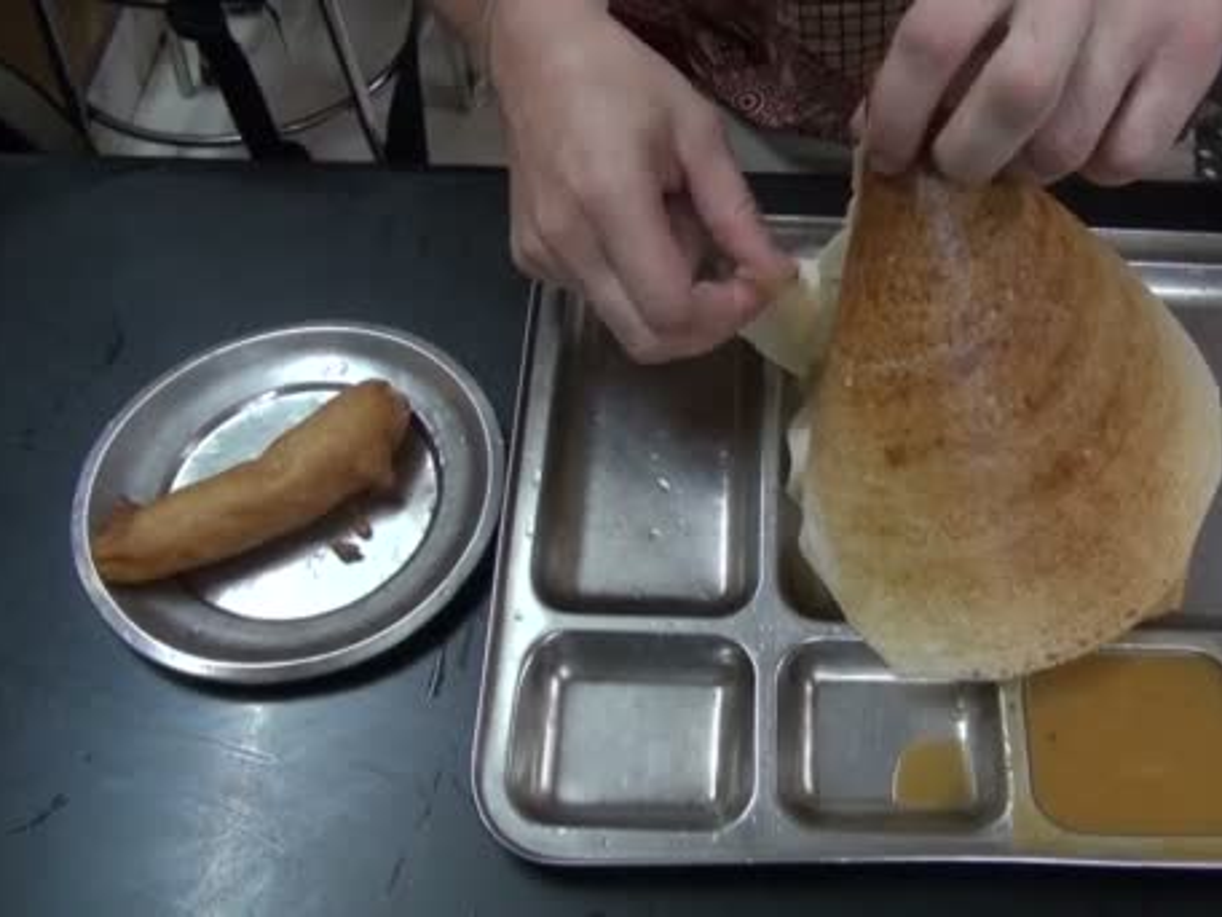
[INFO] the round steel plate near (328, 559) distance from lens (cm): 62
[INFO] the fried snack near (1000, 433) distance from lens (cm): 54
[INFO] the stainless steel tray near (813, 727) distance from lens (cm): 60
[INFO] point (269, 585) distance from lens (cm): 61
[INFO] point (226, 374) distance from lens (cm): 65
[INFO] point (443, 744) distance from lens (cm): 58
